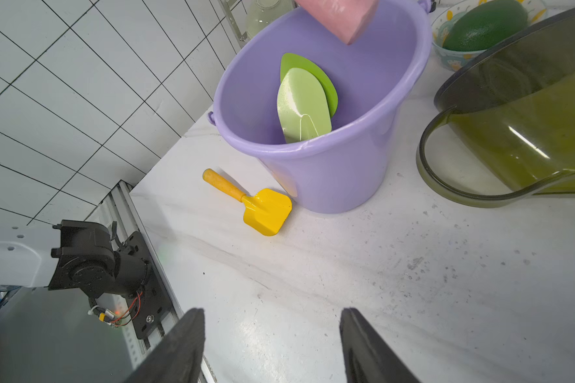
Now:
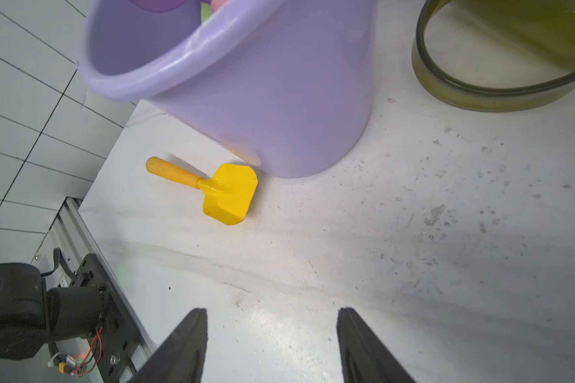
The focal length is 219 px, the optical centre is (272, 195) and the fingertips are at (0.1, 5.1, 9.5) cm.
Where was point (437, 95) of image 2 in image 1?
[428, 184]
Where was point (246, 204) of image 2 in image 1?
[279, 223]
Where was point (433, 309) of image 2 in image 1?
[403, 327]
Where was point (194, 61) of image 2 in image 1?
[299, 153]
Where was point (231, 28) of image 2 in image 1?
[326, 144]
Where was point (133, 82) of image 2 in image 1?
[259, 150]
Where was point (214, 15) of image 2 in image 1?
[316, 136]
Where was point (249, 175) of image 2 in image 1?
[286, 202]
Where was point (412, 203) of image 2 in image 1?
[401, 251]
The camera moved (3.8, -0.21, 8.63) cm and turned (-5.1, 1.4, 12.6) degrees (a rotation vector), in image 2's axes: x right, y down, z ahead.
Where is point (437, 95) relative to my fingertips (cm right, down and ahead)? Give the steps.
Same point in image 1: (428, 184)
Lens distortion: small, but non-square pixels can throw off triangulation
Estimated depth ≈ 16.8 cm
Right of the camera ≈ 12.8 cm
Down from the camera ≈ -7.2 cm
Offset = (right, down, depth) − fingertips = (12.8, -7.2, 16.8) − (0.1, 5.1, 9.5) = (12.7, -12.3, 7.3) cm
Between the fingers? no
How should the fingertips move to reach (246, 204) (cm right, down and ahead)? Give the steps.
Same point in image 1: (279, 223)
Lens distortion: small
Without the rotation = (279, 223) rotated by (5.1, -1.4, -12.6) degrees = (277, 202)
Disparity in x = 277 − 246 = 31 px
Pixels from centre = 277 − 272 = 5 px
Depth = (focal length × move right − pixels from centre × move ahead) / disparity = (219 × 3.8 − 5 × 8.63) / 31 = (832.2 − 43.15) / 31 = 789.05 / 31 = 25.5 cm
Right of the camera = (x − centre x) × depth / focal length = (246 − 272) × 25.5 / 219 = -3.0 cm
Down from the camera = (y − centre y) × depth / focal length = (204 − 195) × 25.5 / 219 = 1.0 cm
Offset = (right, down, depth) − fingertips = (-3.0, 1.0, 25.5) − (0.1, 5.1, 9.5) = (-3.1, -4.1, 16.0) cm
Between the fingers? no
